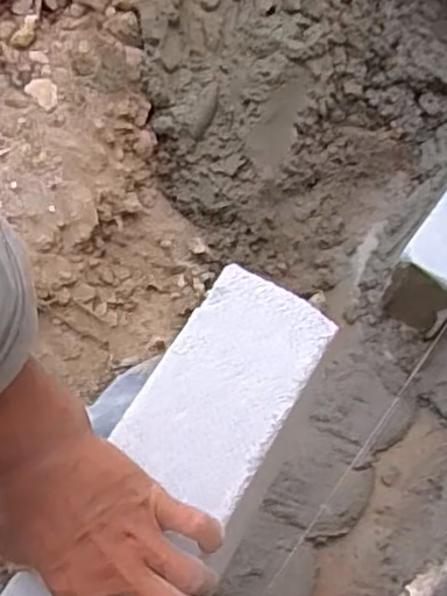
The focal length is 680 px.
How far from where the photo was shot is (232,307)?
506mm

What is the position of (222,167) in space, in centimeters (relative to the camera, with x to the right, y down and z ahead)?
(0.1, -19.3, 101.6)

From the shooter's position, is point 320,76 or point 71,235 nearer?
point 71,235

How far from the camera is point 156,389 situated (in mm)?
478

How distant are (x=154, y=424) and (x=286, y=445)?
0.538 metres

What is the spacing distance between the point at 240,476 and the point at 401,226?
0.727 metres

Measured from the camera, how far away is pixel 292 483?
37.06 inches

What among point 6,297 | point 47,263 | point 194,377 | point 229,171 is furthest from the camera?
point 229,171

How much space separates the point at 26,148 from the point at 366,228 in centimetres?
53.3

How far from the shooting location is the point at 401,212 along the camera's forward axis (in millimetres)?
1095

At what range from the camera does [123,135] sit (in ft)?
3.103

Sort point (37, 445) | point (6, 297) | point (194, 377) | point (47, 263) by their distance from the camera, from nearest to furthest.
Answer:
point (6, 297) → point (37, 445) → point (194, 377) → point (47, 263)

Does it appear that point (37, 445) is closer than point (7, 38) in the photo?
Yes

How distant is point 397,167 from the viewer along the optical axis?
1.124m

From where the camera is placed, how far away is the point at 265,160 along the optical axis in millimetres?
1047

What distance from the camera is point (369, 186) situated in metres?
1.118

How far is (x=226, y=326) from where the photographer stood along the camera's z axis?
0.499m

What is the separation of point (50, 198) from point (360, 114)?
516 millimetres

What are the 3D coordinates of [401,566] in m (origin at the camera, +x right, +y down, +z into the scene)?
(0.240, 0.362, 0.892)

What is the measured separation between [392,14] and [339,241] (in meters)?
0.372

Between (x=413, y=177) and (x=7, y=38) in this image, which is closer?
(x=7, y=38)

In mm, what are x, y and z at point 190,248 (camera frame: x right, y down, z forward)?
(-48, -73, 1024)

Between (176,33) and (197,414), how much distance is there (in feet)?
2.250
